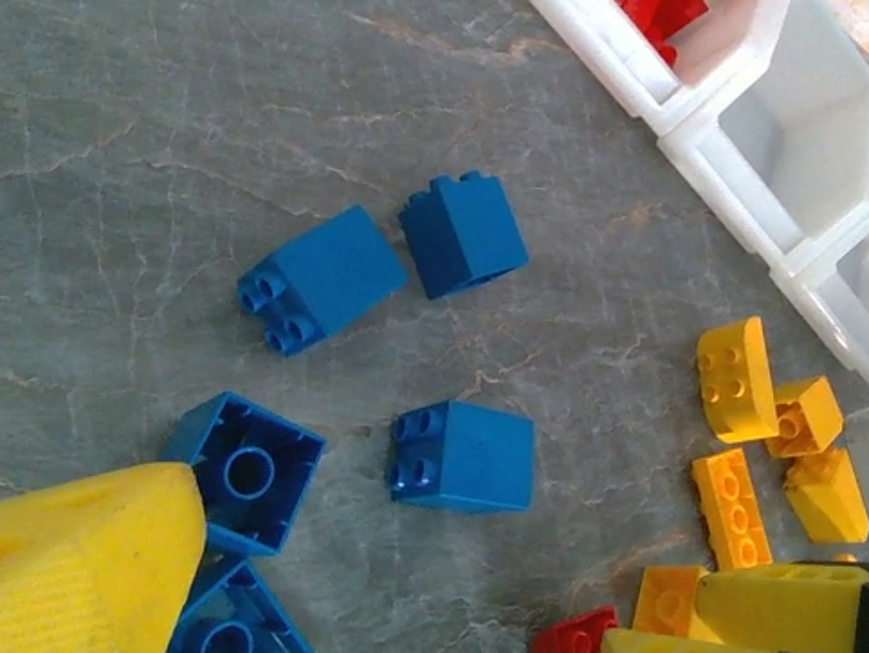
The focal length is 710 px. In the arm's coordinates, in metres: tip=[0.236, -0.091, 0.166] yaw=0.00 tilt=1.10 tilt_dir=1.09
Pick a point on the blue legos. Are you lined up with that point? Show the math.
Blue legos: at (462, 450)
Going straight down, the gripper lands at: (223, 535)
Offset right in the image ≈ 0.077 m
Offset up in the image ≈ 0.031 m
Image right, in the arm's axes = (cos(yaw), sin(yaw)) = (cos(0.00), sin(0.00)) = (1.000, 0.000)
Image up, in the arm's axes = (-sin(yaw), cos(yaw)) = (0.000, 1.000)
Move = offset right × image right + offset up × image up = 0.077 × (1.000, 0.000) + 0.031 × (0.000, 1.000) = (0.077, 0.031) m
Goal = tip + move = (0.236, -0.091) + (0.077, 0.031) = (0.313, -0.060) m
Length of the move = √(0.077² + 0.031²) = 0.083 m
Lined up (within 0.02 m)? 0.083 ≥ 0.02, so no
